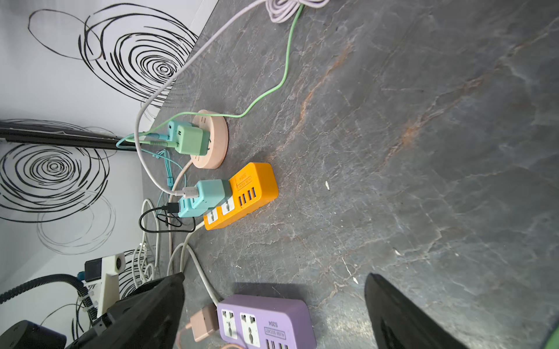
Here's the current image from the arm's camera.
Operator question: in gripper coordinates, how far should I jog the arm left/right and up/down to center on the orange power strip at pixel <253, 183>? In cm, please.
2.3 left / 3.6 down

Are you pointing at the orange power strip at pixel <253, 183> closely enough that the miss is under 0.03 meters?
No.

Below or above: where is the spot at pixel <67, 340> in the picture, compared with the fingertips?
Below.

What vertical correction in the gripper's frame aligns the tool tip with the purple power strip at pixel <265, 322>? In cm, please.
16.3 down

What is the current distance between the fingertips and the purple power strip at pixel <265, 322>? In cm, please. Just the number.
17.7

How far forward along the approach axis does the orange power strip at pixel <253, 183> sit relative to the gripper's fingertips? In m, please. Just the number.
0.156

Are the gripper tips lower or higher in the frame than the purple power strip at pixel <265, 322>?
Higher.

